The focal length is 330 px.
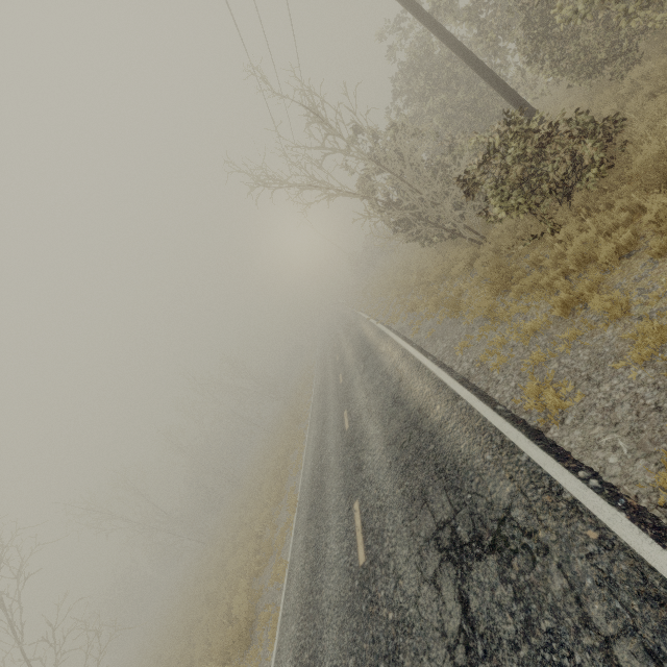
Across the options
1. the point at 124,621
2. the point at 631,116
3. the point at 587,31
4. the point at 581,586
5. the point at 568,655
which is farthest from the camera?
the point at 124,621

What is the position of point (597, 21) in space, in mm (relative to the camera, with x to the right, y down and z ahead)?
(6430, -7597, 8117)

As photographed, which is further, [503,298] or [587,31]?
[587,31]

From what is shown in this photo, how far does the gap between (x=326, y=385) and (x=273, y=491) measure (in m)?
6.97

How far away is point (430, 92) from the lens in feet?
46.5

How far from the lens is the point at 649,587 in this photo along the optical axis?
266 centimetres

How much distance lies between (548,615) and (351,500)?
5.52 m

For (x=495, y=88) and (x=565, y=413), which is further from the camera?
(x=495, y=88)

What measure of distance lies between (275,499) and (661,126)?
17.8 metres

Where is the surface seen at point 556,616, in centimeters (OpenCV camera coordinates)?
(205, 260, 307)

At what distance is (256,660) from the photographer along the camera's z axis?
8492 mm

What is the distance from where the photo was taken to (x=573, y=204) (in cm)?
741

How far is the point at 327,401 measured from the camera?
1817 cm

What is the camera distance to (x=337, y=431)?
12984 mm

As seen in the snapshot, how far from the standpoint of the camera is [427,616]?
426 centimetres

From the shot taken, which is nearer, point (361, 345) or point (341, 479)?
point (341, 479)

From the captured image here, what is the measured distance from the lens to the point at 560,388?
15.9 feet

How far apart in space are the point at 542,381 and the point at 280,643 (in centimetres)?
796

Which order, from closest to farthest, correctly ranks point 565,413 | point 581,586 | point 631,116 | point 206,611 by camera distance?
point 581,586 < point 565,413 < point 631,116 < point 206,611

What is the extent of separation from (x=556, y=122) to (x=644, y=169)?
5.44 feet

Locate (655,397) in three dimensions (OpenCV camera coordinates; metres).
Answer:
(3.49, 0.70, 3.62)
